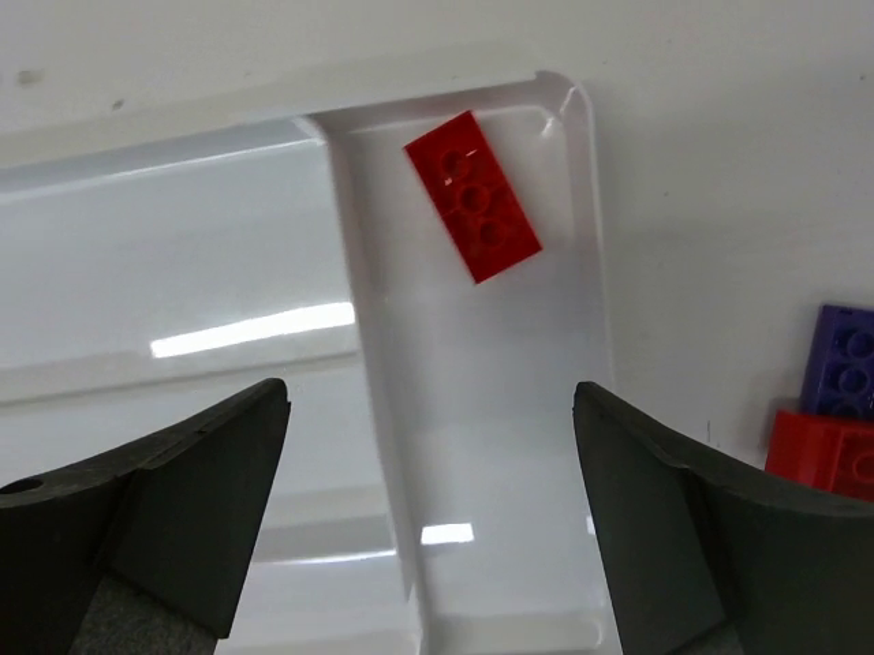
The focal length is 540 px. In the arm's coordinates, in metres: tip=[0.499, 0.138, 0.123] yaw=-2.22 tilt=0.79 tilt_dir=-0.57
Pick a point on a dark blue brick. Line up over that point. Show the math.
Dark blue brick: pixel (847, 358)
Spot straight below the gripper: (454, 347)
Gap right in the picture ≈ 0.173 m
Gap up in the picture ≈ -0.002 m
Picture right, in the arm's axes = (cos(yaw), sin(yaw)) = (cos(-2.22), sin(-2.22)) = (-0.605, -0.797)
Picture up, in the arm's axes = (-sin(yaw), cos(yaw)) = (0.797, -0.605)
Move = gap right × picture right + gap up × picture up = 0.173 × (-0.605, -0.797) + (-0.002) × (0.797, -0.605) = (-0.106, -0.137) m
Goal = tip + move = (0.499, 0.138) + (-0.106, -0.137) = (0.393, 0.001) m
Distance to move = √((-0.106)² + (-0.137)²) = 0.173 m
Already lined up (within 0.02 m)? 0.173 ≥ 0.02, so no
